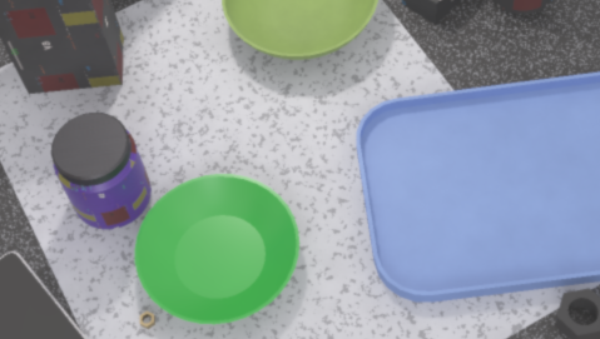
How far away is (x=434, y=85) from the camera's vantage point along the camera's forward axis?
1092 mm

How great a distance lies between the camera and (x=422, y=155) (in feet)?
3.446

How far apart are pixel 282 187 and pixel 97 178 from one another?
182 millimetres

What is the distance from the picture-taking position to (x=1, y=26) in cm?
102.6

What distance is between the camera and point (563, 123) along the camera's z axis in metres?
1.056

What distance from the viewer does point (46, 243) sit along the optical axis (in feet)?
3.404

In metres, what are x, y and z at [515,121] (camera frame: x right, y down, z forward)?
(0.203, -0.045, 1.061)

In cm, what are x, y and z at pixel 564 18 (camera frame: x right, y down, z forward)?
(26.5, -15.2, 112.2)

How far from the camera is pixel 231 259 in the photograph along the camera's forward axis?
101.1 cm

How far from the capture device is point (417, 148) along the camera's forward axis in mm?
1055

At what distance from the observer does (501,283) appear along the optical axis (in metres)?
0.967

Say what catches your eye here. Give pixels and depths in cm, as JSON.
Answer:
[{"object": "box", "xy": [51, 11], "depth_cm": 101.2}, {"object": "phone", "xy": [28, 333], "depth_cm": 98.5}, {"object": "nut", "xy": [586, 303], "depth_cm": 95.7}]

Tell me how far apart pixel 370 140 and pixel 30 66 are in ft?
1.109
